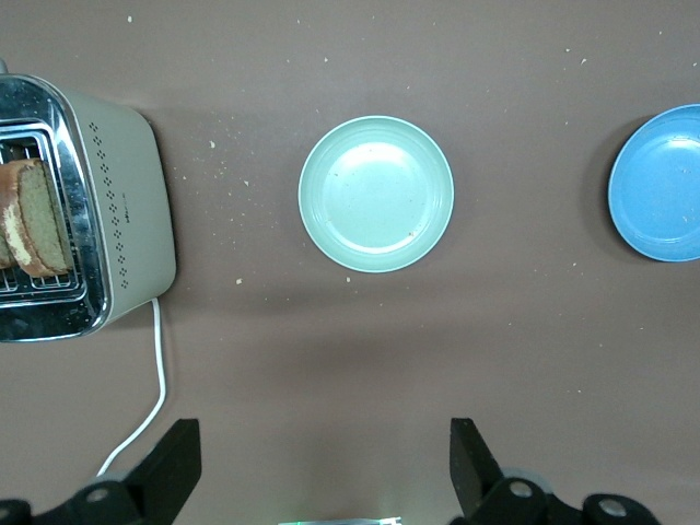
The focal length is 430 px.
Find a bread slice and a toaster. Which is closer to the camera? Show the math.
Bread slice: pixel (27, 213), depth: about 35.6 cm
Toaster: pixel (95, 147), depth: about 40.7 cm
Compare the depths: 35.6 < 40.7
Closer to the camera: bread slice
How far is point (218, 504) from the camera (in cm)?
65.9
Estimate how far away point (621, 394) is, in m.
0.620
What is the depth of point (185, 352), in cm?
60.8
